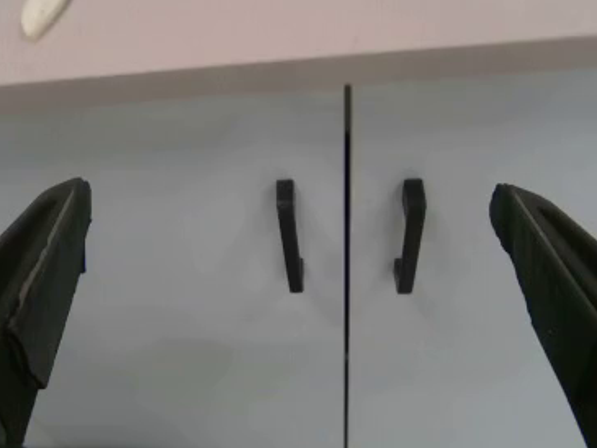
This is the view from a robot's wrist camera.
Looking through the camera, the surface at x=592, y=126 is about 32.3 cm away.
Along the camera's viewing axis, the surface at x=234, y=226 is 39.4 cm out.
The surface at x=470, y=252 is at a depth of 41.1 cm.
In camera coordinates, the surface at x=174, y=46 has a depth of 29.9 cm.
Measured from the camera, the surface at x=311, y=211 sits behind the surface at x=542, y=216 by 26.3 cm.
In camera coordinates, the surface at x=128, y=229 has a depth of 39.4 cm.
